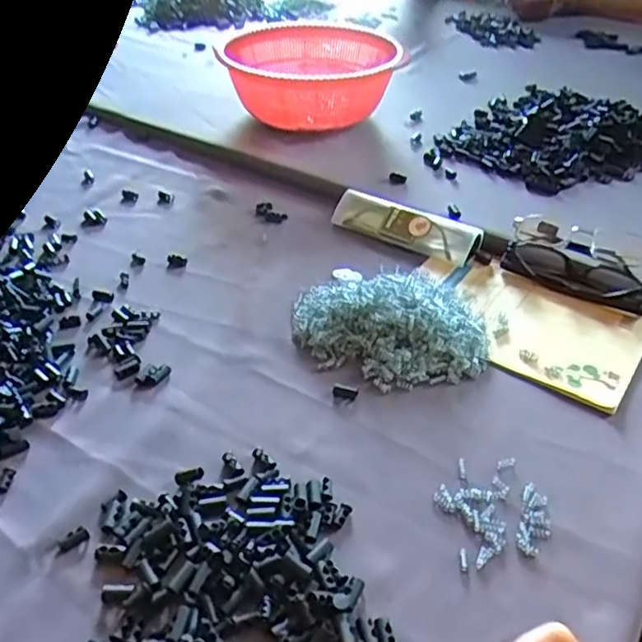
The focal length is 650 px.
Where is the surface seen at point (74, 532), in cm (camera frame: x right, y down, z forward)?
(-15.1, 13.0, 39.7)

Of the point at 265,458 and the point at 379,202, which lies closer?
the point at 265,458

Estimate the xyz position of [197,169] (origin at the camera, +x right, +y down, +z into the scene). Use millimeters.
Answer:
(-154, -188, 803)

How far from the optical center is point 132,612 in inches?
14.28

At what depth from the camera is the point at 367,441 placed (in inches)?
18.19

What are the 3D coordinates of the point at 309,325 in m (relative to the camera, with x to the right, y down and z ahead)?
(-0.010, 0.004, 0.539)

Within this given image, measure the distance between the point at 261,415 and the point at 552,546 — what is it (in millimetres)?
218

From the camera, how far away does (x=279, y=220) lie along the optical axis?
0.707 m

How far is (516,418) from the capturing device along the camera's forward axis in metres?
0.482

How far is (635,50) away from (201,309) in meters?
1.023

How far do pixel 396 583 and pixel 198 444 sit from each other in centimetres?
16.7

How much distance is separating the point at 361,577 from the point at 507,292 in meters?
0.315

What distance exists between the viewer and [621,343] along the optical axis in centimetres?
54.5

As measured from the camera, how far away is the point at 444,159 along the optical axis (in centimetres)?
78.7

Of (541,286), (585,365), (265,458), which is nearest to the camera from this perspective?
(265,458)

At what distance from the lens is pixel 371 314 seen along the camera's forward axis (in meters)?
0.529

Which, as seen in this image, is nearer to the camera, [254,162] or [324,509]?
[324,509]

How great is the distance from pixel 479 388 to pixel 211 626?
268 millimetres

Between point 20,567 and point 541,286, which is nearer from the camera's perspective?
point 20,567

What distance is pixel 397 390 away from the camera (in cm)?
50.3

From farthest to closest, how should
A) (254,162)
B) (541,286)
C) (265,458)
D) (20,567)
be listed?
(254,162) → (541,286) → (265,458) → (20,567)

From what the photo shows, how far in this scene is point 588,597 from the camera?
374mm

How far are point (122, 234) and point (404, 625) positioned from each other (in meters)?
0.487
